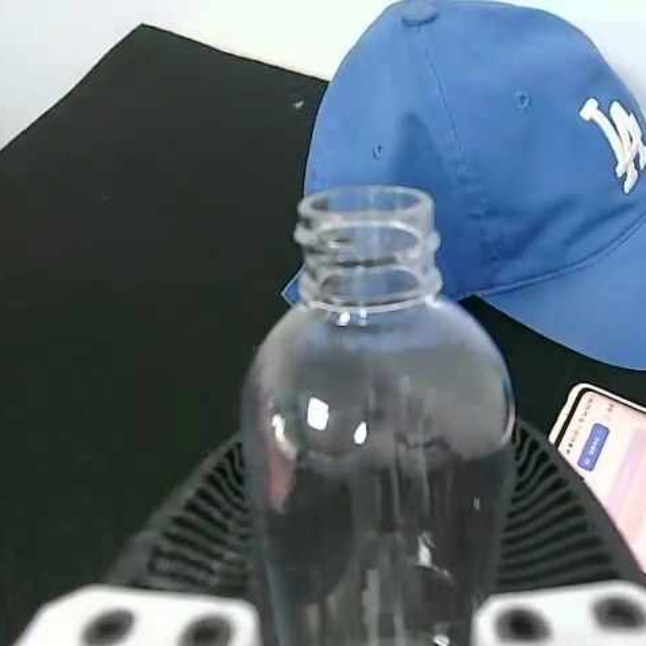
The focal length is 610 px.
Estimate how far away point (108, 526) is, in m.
0.285
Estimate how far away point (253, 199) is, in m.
0.370
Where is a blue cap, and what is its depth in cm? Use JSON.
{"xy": [536, 189], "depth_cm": 27.2}
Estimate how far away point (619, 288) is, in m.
0.296
